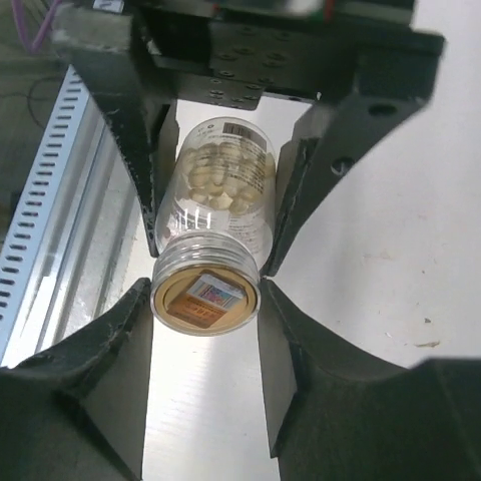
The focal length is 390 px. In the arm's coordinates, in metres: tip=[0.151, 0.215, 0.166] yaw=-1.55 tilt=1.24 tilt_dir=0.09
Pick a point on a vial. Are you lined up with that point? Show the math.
Vial: at (215, 215)
Spot straight below the gripper: (208, 289)
Gap right in the image ≈ 0.005 m
Gap up in the image ≈ 0.026 m
Image right, in the arm's axes = (cos(yaw), sin(yaw)) = (cos(-1.55), sin(-1.55)) = (0.021, -1.000)
Image up, in the arm's axes = (-sin(yaw), cos(yaw)) = (1.000, 0.021)
Move = gap right * image right + gap up * image up = 0.005 * (0.021, -1.000) + 0.026 * (1.000, 0.021) = (0.026, -0.004) m
Goal = tip + move = (0.151, 0.215) + (0.026, -0.004) = (0.177, 0.211) m
Distance to move = sqrt(0.026^2 + (-0.004)^2) = 0.026 m
Lined up (within 0.02 m)? 0.026 >= 0.02, so no
